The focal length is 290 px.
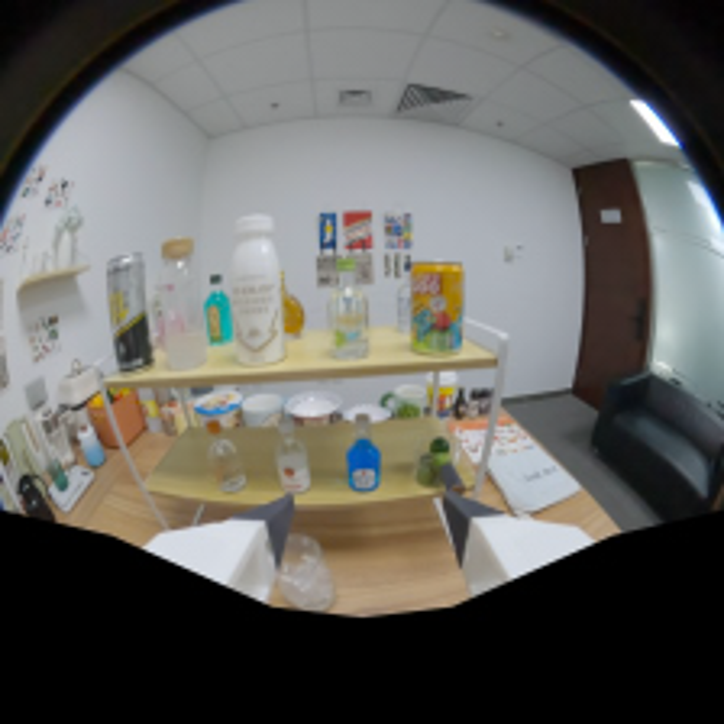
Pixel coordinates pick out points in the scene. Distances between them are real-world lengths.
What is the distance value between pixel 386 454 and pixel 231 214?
83.22 inches

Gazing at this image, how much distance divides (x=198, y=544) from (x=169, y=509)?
56.2cm

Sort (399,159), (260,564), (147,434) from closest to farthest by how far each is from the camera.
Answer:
(260,564) → (147,434) → (399,159)

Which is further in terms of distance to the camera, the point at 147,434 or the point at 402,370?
the point at 147,434

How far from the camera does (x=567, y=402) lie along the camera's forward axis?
2.338 meters

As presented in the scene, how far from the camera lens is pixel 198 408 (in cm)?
66.2

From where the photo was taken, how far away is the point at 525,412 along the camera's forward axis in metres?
2.258

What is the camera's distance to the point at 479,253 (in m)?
2.006

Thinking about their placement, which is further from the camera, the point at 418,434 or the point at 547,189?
the point at 547,189

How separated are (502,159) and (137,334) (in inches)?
109.42

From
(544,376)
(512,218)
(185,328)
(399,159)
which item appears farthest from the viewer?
(544,376)

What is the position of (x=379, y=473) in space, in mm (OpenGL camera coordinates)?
(22, -134, -328)

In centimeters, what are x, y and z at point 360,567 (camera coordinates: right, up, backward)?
(-0.3, -31.6, -35.5)

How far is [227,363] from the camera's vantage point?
0.924 ft

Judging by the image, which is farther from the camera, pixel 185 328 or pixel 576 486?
pixel 576 486

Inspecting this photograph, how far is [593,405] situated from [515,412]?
99.6 centimetres

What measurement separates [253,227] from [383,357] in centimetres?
18.0

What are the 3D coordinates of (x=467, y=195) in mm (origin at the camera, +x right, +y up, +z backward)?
(841, 1353, -1857)

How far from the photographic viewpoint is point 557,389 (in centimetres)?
245.9

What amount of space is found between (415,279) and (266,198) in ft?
6.643

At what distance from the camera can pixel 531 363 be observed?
233.5 cm

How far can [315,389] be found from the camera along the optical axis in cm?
219.8

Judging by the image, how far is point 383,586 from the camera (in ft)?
1.037
